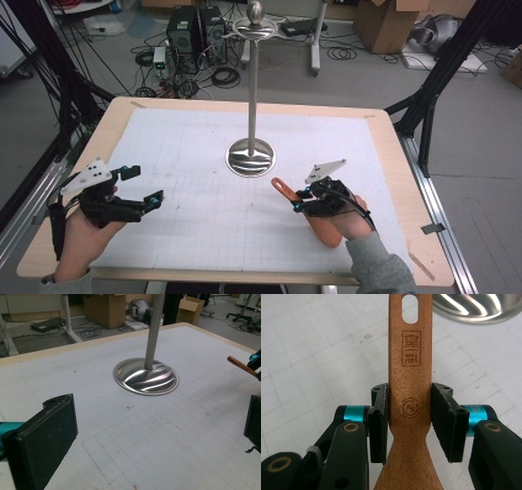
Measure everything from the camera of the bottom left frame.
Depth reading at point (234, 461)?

24.9 cm

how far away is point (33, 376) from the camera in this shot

37.0 cm

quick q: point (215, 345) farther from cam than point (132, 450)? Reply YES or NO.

YES

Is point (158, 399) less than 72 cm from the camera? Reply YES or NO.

YES

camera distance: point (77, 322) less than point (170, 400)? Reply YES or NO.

NO

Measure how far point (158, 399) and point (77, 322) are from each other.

239.6 cm

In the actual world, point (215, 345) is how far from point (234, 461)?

44.6 cm

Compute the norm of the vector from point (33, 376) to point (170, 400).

27.9 cm

